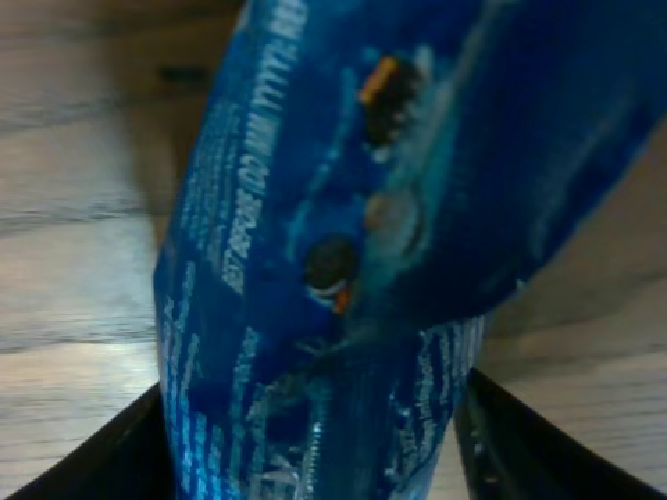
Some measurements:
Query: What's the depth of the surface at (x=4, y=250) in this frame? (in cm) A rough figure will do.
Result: 7 cm
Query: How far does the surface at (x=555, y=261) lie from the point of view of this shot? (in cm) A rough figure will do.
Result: 8 cm
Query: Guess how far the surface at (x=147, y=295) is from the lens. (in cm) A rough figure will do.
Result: 8 cm
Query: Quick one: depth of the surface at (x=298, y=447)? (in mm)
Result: 61 mm
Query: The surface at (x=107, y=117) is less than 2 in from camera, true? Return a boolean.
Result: false
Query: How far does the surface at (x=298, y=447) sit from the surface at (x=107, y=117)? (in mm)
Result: 54 mm
